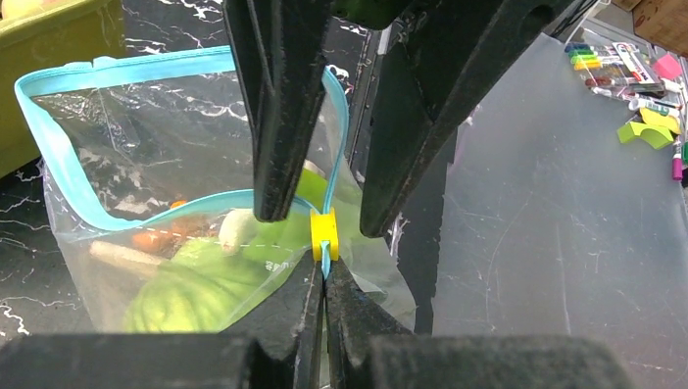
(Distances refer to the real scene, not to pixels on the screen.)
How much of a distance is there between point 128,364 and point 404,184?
0.351 feet

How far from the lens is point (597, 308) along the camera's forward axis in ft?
1.642

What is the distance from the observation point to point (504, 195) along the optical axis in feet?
1.765

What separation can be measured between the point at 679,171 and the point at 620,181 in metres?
0.119

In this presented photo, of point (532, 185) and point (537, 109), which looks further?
point (537, 109)

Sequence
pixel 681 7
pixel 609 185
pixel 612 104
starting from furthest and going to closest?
pixel 681 7, pixel 612 104, pixel 609 185

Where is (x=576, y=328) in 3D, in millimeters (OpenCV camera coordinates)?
(263, 152, 479)

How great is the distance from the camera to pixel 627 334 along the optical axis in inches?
19.53

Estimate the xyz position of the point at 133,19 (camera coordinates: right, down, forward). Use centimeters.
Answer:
(-24.9, -20.8, 49.6)

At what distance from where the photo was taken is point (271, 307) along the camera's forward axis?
0.309 feet

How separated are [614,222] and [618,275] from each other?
78 mm

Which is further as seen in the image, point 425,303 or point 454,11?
point 425,303

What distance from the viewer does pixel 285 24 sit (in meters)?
0.098

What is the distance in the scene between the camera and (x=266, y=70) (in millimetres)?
122

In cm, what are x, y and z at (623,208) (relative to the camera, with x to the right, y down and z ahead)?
(38.7, 1.9, 59.4)

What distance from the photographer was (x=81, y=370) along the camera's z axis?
3.2 centimetres

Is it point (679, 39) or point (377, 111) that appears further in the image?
point (679, 39)

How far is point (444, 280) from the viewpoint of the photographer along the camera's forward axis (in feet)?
1.492

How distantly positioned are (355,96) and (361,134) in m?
0.059

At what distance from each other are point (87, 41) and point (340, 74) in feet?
1.004

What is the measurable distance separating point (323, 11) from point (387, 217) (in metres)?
0.067

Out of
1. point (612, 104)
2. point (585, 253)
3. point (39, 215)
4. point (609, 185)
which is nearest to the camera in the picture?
point (39, 215)

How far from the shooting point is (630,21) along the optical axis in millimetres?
2512
